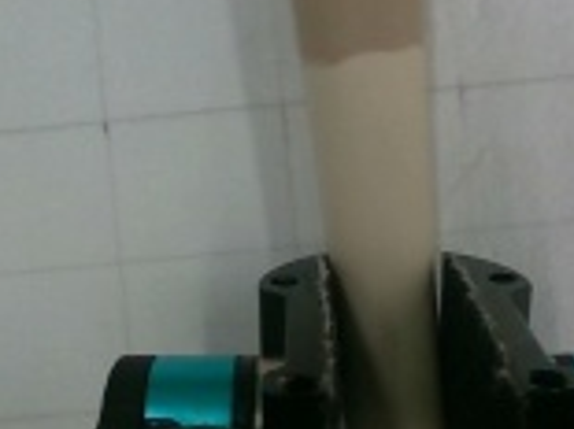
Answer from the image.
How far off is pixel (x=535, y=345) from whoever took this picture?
Around 7.4 cm.
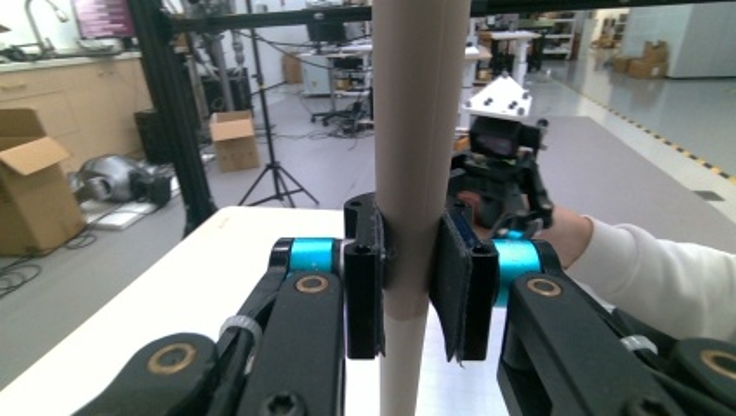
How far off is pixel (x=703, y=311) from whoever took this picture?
Around 38.3 cm.
